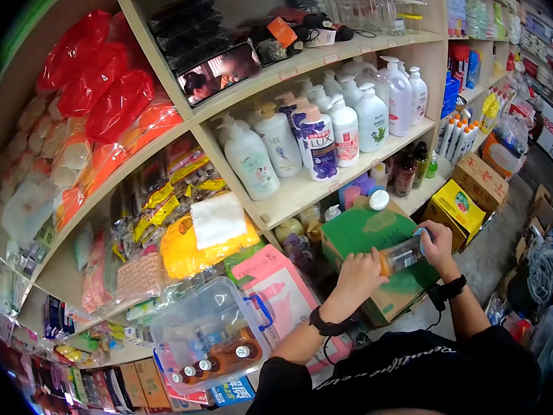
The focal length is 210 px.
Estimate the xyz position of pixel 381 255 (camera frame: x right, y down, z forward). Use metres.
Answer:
(0.225, 0.105, 0.411)

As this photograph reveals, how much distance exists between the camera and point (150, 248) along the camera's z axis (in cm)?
68.8

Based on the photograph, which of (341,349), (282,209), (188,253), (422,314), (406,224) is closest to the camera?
(341,349)

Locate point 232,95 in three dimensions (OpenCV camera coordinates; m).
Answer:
(-0.076, -0.189, 0.321)

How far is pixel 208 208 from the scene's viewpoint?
0.569 metres

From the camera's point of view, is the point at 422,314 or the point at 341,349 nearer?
the point at 341,349

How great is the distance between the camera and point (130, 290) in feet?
1.831

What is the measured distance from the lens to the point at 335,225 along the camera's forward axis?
21.60 inches

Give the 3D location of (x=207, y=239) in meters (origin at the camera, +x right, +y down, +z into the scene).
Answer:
(-0.183, 0.087, 0.543)

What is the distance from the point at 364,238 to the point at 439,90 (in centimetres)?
66.9

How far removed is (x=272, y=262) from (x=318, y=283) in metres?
0.292

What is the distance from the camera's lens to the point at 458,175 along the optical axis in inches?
30.36

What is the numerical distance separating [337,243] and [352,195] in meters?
0.310

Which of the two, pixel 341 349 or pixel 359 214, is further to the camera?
pixel 359 214

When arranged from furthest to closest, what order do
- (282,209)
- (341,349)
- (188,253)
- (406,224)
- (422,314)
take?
(422,314), (282,209), (188,253), (406,224), (341,349)

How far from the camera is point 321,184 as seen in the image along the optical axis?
626 mm

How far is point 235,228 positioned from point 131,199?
0.414 meters

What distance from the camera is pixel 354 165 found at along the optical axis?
24.63 inches

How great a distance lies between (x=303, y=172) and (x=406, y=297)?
1.550ft

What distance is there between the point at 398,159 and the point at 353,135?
0.453 m

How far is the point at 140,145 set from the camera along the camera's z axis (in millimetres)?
318

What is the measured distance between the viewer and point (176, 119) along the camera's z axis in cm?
30.7

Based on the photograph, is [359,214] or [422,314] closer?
[359,214]
